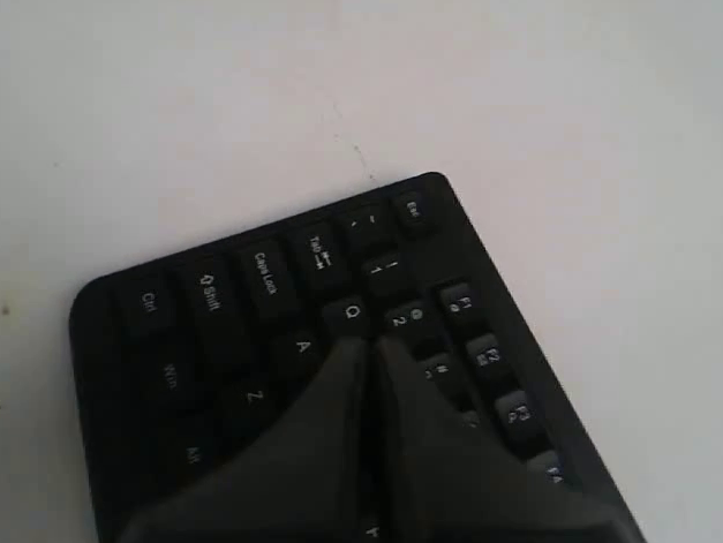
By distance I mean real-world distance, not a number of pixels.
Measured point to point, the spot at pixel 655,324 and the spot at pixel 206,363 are seventeen centimetres apart.
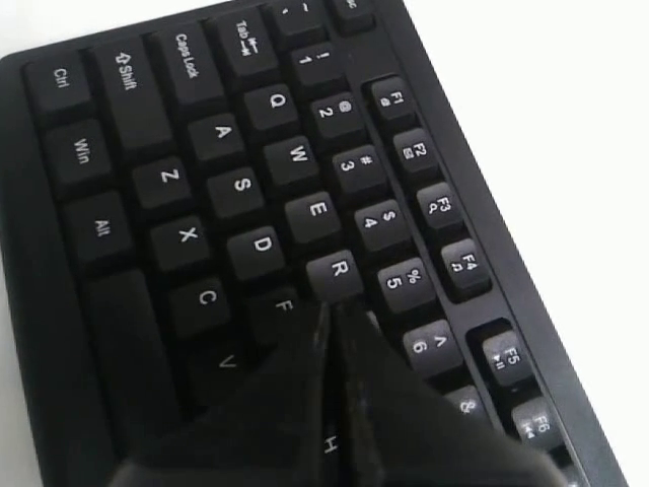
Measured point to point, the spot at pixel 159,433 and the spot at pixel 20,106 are ten centimetres apart.
